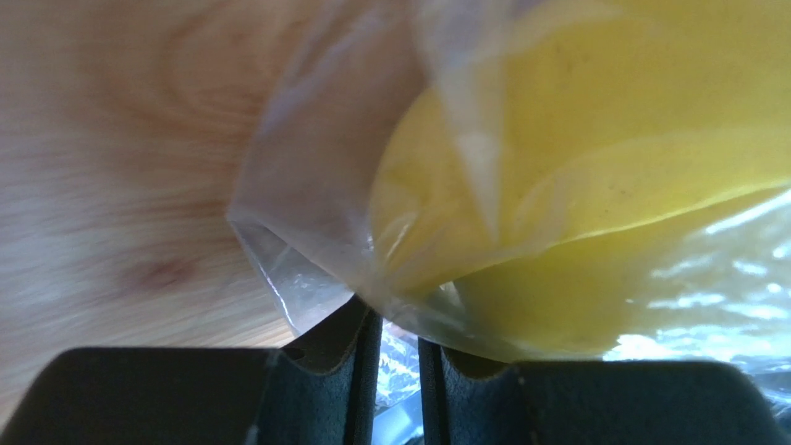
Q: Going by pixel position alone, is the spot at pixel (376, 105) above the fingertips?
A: yes
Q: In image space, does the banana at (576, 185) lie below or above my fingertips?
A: above
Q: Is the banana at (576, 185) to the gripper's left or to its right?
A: right
